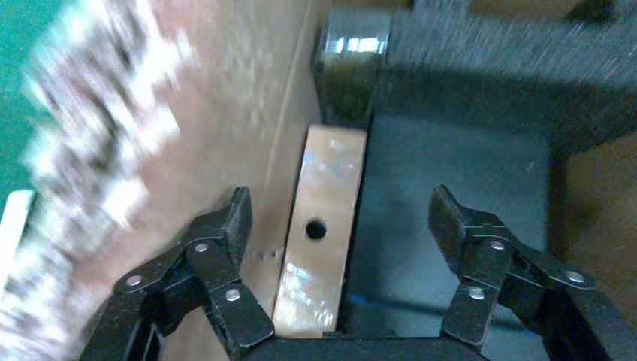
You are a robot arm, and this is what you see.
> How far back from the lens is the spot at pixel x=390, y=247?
10.9 in.
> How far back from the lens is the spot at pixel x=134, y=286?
3.7 in.
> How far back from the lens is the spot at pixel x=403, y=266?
10.8 in.
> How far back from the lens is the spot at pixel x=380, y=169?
11.3 in.
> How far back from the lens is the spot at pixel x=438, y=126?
11.3 in.
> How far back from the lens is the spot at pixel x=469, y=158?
11.1 in.
